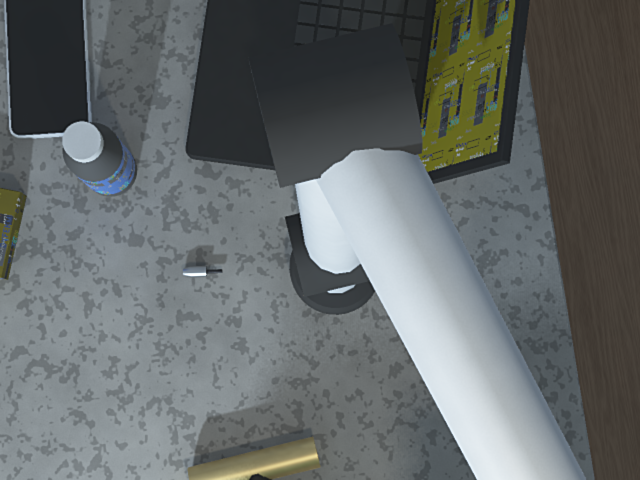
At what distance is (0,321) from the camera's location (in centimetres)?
115.6

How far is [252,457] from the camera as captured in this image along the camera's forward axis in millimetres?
1120

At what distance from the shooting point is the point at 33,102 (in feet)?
3.837

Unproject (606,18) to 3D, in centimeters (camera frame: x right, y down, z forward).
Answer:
(42.7, -33.0, 197.0)

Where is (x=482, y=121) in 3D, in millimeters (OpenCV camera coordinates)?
(126, -92, 1025)

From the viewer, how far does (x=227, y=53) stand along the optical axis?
46.08 inches

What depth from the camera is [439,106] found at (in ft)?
3.667

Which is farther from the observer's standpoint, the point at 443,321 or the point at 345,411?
the point at 345,411

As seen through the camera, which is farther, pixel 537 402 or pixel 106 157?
pixel 106 157

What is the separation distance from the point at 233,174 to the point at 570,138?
902 mm

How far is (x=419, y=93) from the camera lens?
1.166 metres

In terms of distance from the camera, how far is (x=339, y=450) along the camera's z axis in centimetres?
114.4

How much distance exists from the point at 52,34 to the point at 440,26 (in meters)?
0.344

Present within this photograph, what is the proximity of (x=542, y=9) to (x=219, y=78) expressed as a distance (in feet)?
3.047

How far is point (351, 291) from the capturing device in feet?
3.687

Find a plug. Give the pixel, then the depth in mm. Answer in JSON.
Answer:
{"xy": [199, 271], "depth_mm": 1151}

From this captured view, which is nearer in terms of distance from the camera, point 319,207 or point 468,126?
point 319,207

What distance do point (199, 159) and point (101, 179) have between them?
0.377ft
